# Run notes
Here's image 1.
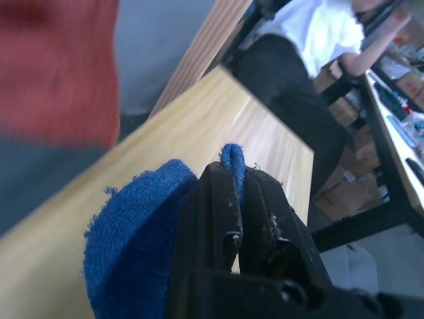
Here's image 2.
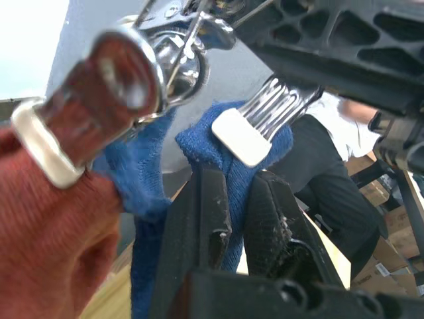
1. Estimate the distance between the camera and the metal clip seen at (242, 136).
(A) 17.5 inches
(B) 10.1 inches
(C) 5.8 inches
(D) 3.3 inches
D
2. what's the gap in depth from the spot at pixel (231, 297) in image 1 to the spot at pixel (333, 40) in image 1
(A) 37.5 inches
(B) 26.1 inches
A
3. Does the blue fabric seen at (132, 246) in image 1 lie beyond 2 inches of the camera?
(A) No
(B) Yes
B
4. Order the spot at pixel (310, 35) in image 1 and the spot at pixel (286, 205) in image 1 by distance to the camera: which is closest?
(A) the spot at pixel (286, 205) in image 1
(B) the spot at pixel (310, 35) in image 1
A
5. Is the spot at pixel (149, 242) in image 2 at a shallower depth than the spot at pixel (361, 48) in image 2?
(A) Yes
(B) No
B
